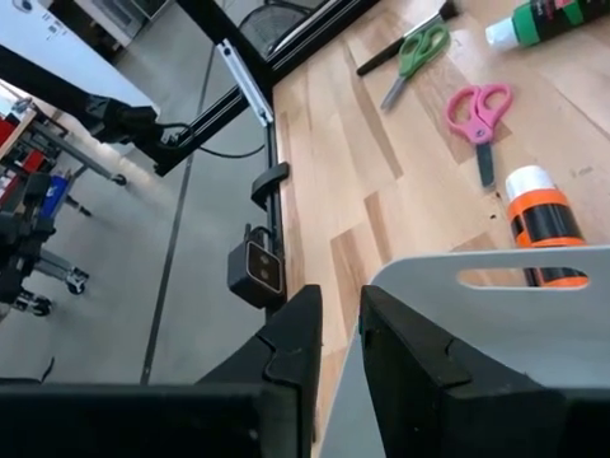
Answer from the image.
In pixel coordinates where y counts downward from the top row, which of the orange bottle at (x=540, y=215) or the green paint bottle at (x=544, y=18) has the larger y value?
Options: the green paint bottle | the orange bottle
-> the orange bottle
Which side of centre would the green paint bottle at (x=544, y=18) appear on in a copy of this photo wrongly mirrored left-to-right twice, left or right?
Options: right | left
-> right
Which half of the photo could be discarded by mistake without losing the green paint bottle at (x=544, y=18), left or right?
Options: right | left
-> left
